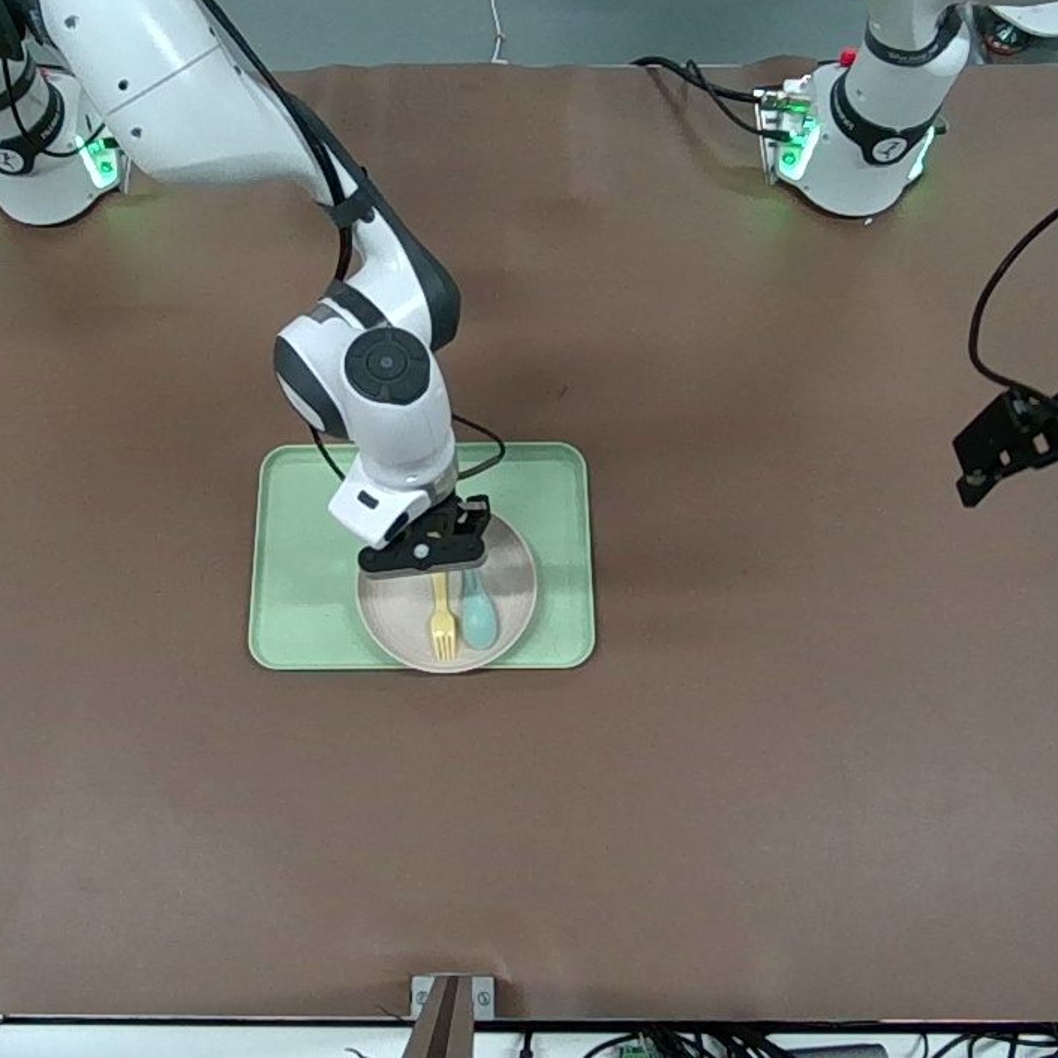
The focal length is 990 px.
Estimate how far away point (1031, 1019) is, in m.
0.950
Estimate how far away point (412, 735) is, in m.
1.061
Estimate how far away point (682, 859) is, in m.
1.010
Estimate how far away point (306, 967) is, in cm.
98.0
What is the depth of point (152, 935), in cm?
99.4
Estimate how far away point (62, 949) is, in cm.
99.1
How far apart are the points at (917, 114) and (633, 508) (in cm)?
55.5
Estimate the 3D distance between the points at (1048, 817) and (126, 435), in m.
1.102
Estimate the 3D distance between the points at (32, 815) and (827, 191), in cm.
119.9
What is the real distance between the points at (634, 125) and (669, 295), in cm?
27.6
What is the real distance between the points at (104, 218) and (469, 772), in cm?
85.9
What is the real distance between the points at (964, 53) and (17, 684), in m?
1.237
